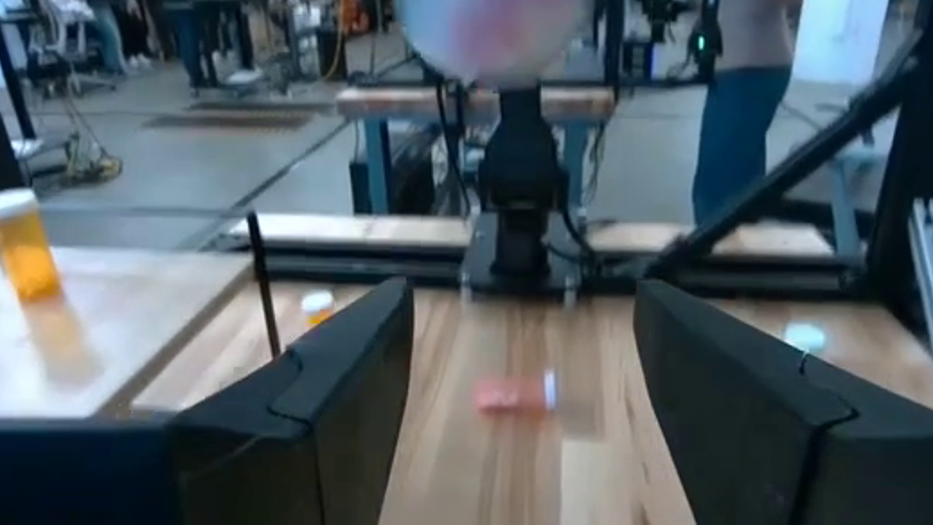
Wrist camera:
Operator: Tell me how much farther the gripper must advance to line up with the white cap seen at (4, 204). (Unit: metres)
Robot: Approximately 0.214 metres.
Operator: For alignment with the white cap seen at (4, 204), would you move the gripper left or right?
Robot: Hmm, left.
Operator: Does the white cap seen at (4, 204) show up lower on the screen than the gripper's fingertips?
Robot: No.
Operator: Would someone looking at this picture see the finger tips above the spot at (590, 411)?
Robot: Yes.
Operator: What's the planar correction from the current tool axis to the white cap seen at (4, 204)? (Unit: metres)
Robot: Go 0.285 metres left and 0.056 metres down.
